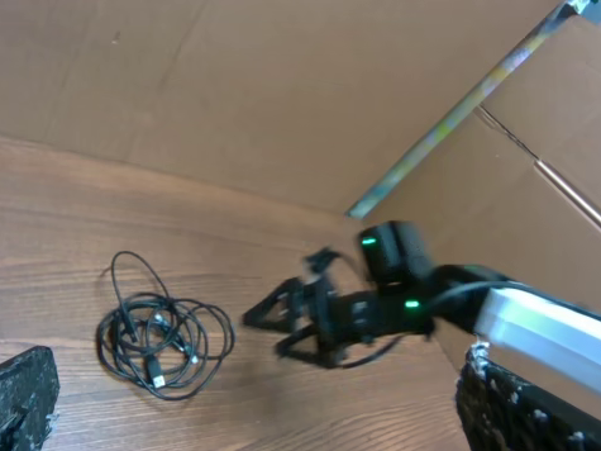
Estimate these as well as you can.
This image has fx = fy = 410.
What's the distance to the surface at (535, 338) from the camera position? The depth is 0.384 metres.
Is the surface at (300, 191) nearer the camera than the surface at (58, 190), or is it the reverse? The surface at (58, 190) is closer.
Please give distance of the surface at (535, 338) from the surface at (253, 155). It's about 0.662 metres.
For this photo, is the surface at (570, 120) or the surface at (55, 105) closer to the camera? The surface at (55, 105), by the look of it.
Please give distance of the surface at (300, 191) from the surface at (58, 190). It comes to 0.589 metres.
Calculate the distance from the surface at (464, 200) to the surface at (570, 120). Roughly 0.270 metres in a straight line.
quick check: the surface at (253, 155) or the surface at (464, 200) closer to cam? That's the surface at (253, 155).
